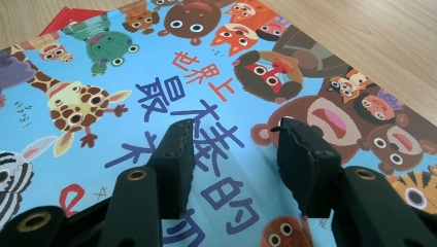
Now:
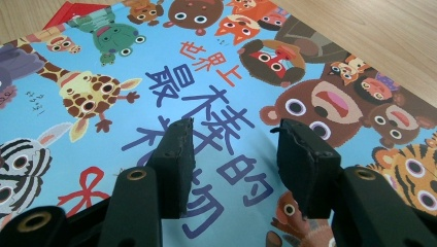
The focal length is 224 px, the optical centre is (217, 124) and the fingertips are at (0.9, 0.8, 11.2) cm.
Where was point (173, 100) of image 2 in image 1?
[162, 114]
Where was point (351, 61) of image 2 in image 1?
[353, 76]
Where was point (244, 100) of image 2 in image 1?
[236, 116]
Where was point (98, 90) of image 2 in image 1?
[86, 101]
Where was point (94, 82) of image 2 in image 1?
[83, 94]
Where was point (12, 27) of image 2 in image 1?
[11, 32]
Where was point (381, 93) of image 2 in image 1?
[383, 112]
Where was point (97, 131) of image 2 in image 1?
[81, 146]
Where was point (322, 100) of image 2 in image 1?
[318, 118]
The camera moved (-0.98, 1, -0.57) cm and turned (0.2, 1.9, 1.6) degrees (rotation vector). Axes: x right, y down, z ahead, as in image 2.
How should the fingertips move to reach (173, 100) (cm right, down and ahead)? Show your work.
Match in image 1: (162, 114)
Lens distortion: small
Corrected for the turn = (162, 114) rotated by (-0.2, -1.9, -1.6) degrees = (154, 116)
Shift in x = 154 − 173 = -19 px
Pixels from centre = 154 − 217 = -63 px
Depth = (focal length × move right − pixels from centre × move ahead) / shift = (224 × (-0.98) − (-63) × (-0.57)) / (-19) = (-219.52 − 35.91) / (-19) = -255.43 / (-19) = 13.4 cm
Right of the camera = (x − centre x) × depth / focal length = (173 − 217) × 13.4 / 224 = -2.6 cm
Down from the camera = (y − centre y) × depth / focal length = (100 − 124) × 13.4 / 224 = -1.4 cm
Offset = (right, down, depth) − fingertips = (-2.6, -1.4, 13.4) − (0.9, 0.8, 11.2) = (-3.5, -2.2, 2.2) cm
Between the fingers? no
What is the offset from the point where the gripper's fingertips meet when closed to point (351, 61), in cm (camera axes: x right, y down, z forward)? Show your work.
Match in image 1: (353, 76)
Lens distortion: small
Corrected for the turn = (353, 76) rotated by (-0.2, -1.9, -1.6) degrees = (342, 74)
Shift in y = 74 − 61 = 13 px
Pixels from centre = 74 − 124 = -50 px
Depth = (focal length × move down − pixels from centre × move ahead) / shift = (224 × 1 − (-50) × (-0.57)) / 13 = (224 − 28.5) / 13 = 195.5 / 13 = 15.0 cm
Right of the camera = (x − centre x) × depth / focal length = (351 − 217) × 15.0 / 224 = 9.0 cm
Down from the camera = (y − centre y) × depth / focal length = (61 − 124) × 15.0 / 224 = -4.2 cm
Offset = (right, down, depth) − fingertips = (9.0, -4.2, 15.0) − (0.9, 0.8, 11.2) = (8.1, -5.0, 3.8) cm
Between the fingers? no
